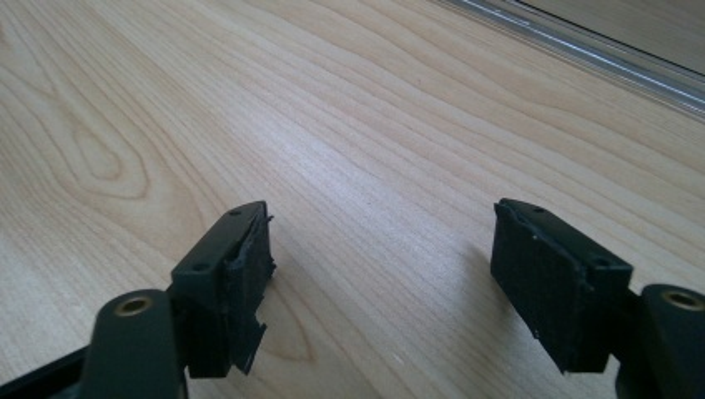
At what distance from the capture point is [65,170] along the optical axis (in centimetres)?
12.4

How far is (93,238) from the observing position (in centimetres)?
11.1

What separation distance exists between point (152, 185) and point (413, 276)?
0.298 feet

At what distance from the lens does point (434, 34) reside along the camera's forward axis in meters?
0.163

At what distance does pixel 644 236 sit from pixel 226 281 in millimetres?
126

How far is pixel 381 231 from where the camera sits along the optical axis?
11.4cm

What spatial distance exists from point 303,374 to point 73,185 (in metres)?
0.099

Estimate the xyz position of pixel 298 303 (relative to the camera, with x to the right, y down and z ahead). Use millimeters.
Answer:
(-15, 30, 103)

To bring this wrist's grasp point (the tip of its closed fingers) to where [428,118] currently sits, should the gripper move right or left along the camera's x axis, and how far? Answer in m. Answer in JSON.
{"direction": "right", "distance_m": 0.020}

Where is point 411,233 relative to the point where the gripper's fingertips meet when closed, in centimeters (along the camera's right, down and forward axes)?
(1.0, 0.4, 0.1)

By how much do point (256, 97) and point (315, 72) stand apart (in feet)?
0.087

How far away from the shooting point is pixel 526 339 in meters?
0.099

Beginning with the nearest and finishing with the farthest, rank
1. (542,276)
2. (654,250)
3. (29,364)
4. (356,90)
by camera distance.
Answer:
1. (542,276)
2. (29,364)
3. (654,250)
4. (356,90)

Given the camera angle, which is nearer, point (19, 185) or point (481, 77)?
point (19, 185)

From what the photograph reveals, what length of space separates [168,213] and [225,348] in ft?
0.217

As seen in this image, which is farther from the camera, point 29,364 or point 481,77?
point 481,77

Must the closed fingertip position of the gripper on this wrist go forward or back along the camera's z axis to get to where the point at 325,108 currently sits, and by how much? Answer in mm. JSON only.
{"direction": "forward", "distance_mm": 27}

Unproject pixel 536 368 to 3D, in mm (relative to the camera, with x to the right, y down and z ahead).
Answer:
(49, 45, 96)

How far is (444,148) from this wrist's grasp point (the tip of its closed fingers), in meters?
0.039

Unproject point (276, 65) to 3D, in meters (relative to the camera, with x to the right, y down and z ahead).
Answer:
(-0.032, -0.056, 0.152)

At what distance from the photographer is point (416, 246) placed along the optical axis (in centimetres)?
11.2

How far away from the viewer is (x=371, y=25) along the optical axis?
0.165 meters

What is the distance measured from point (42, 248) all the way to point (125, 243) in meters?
0.025

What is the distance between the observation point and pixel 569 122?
13.7 cm

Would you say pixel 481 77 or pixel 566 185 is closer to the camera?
pixel 566 185

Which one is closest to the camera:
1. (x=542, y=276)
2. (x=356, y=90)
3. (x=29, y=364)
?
(x=542, y=276)

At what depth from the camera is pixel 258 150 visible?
129 millimetres
